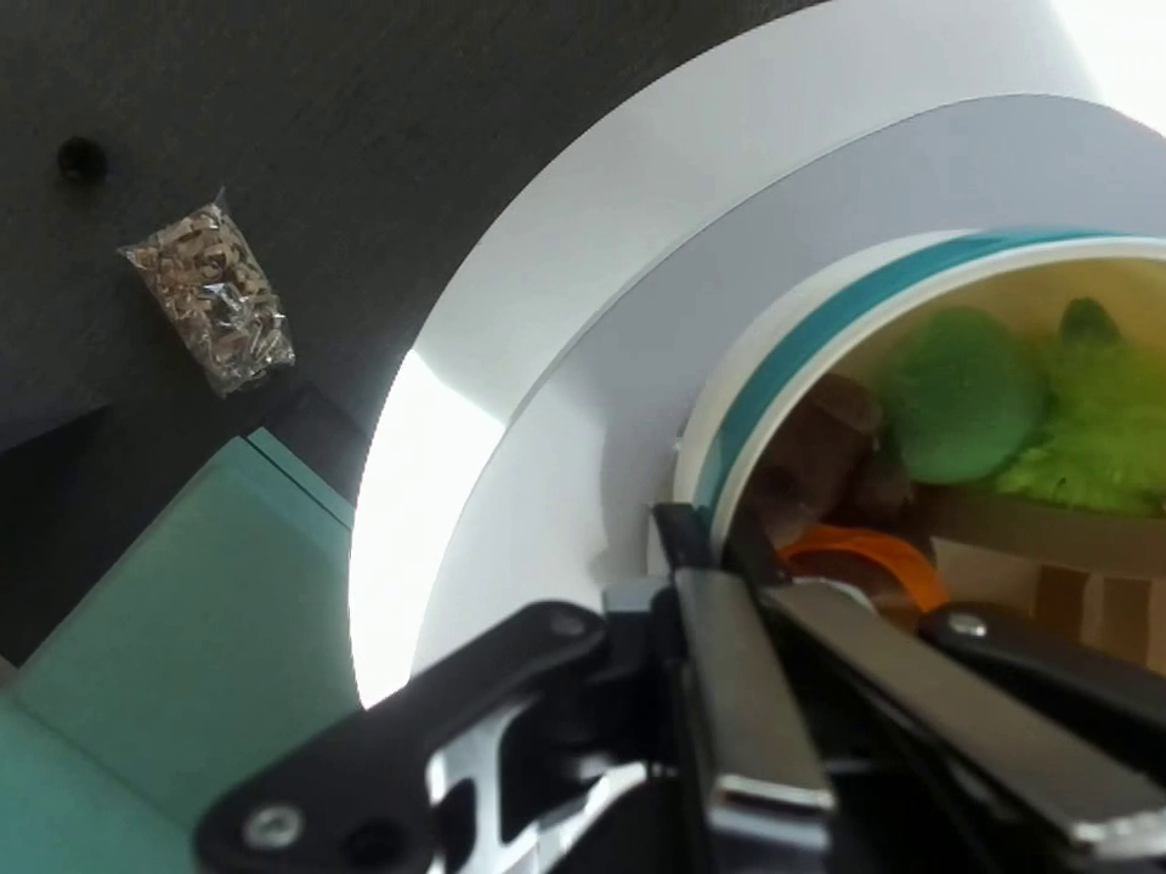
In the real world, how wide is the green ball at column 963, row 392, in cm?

3.1 cm

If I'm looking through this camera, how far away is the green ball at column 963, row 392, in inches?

6.9 in

